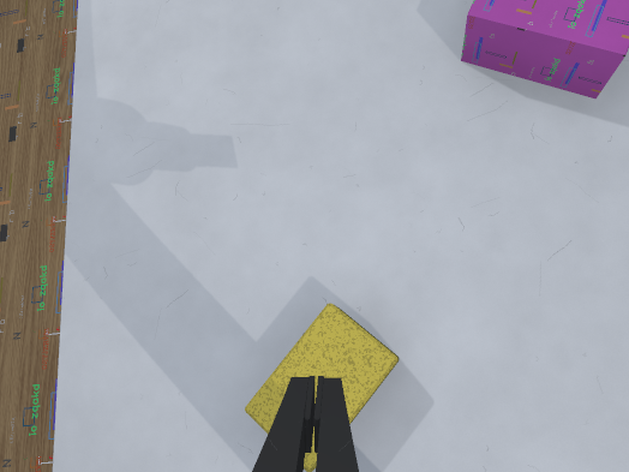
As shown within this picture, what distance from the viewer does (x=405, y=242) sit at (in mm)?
358

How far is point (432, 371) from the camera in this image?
33.1cm

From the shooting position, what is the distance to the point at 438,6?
401 mm

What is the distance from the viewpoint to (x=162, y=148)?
0.423 m

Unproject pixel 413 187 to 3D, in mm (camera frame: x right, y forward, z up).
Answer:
(77, 366, 37)

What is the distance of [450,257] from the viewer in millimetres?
347

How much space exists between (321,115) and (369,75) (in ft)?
0.175

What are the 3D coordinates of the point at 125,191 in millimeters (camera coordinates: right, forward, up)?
(-164, 420, 39)

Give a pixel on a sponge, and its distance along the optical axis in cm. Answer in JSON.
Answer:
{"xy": [327, 357], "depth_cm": 31.7}

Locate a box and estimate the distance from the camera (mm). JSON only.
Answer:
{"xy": [559, 13], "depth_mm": 316}

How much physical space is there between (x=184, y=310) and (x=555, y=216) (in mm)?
291

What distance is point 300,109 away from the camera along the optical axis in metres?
0.404

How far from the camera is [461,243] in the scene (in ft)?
1.143

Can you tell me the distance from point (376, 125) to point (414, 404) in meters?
0.216

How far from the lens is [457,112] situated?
1.226 ft
